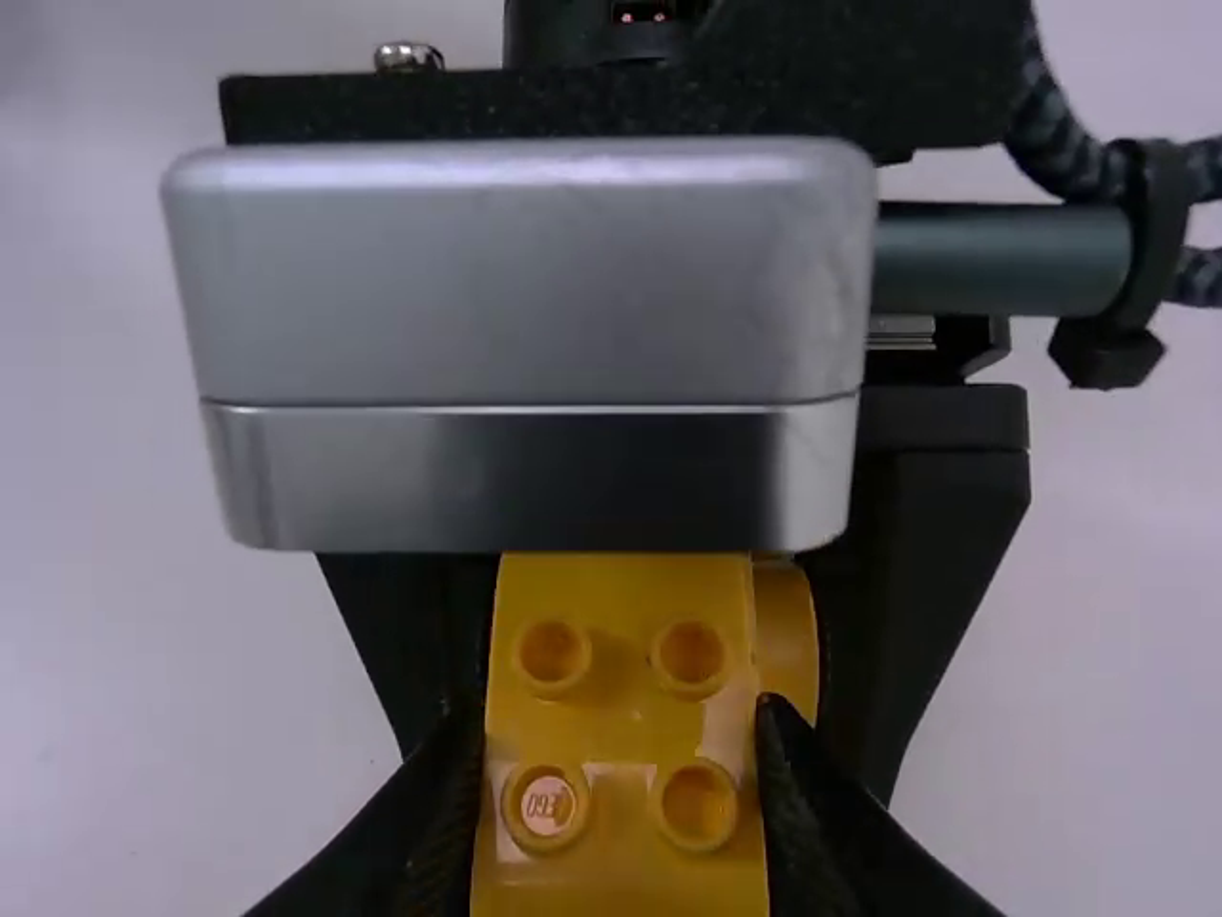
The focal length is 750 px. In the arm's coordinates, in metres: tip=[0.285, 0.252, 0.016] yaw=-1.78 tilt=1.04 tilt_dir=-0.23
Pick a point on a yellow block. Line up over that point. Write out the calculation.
Yellow block: at (621, 726)
Spot straight below the gripper: (618, 741)
Error right in the image ≈ -0.001 m
Error up in the image ≈ -0.002 m
Image right, in the arm's axes = (cos(yaw), sin(yaw)) = (cos(-1.78), sin(-1.78)) = (-0.208, -0.978)
Image up, in the arm's axes = (-sin(yaw), cos(yaw)) = (0.978, -0.208)
Move = error right × image right + error up × image up = -0.001 × (-0.208, -0.978) + (-0.002) × (0.978, -0.208) = (-0.002, 0.001) m
Target = tip + move = (0.285, 0.252) + (-0.002, 0.001) = (0.283, 0.253) m
Length of the move = √((-0.002)² + 0.001²) = 0.002 m
Lined up before moving (within 0.02 m)? 0.002 < 0.02, so yes
